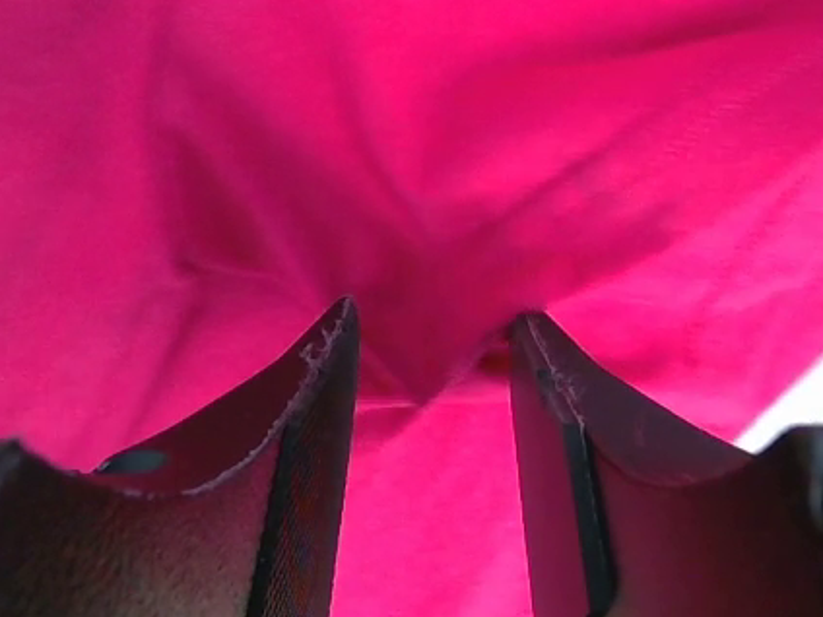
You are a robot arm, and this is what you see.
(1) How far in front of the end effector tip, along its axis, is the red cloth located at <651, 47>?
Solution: 3.7 centimeters
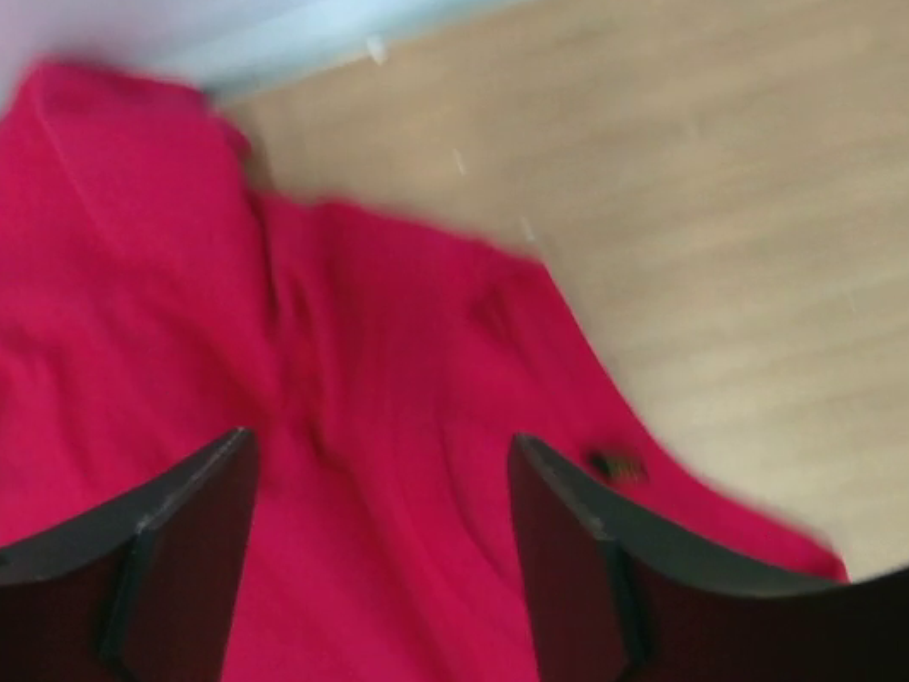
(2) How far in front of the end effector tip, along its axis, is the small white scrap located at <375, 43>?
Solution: 18.7 centimeters
